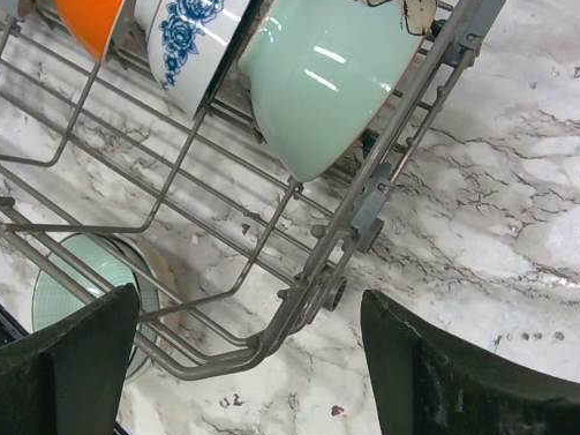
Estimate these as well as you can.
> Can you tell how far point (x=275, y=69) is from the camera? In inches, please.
~8.6 inches
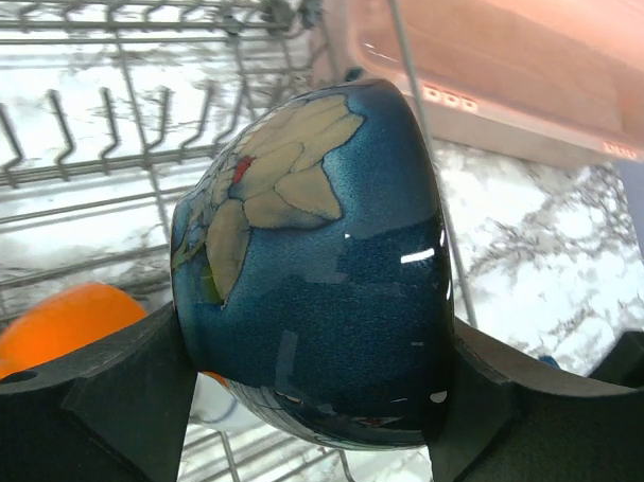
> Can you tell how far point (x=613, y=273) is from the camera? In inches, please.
~23.7 inches
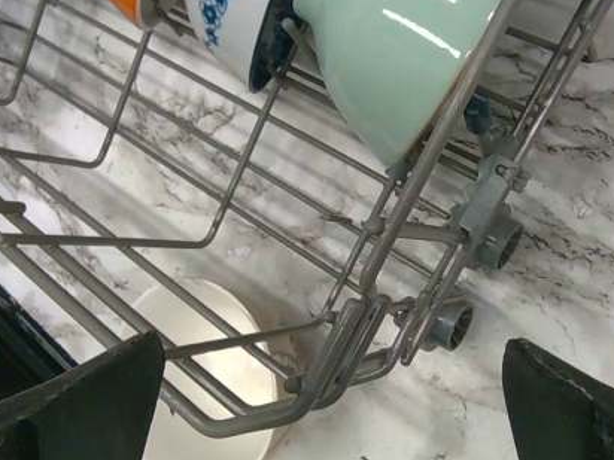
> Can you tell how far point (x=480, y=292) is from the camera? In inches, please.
~11.7 inches
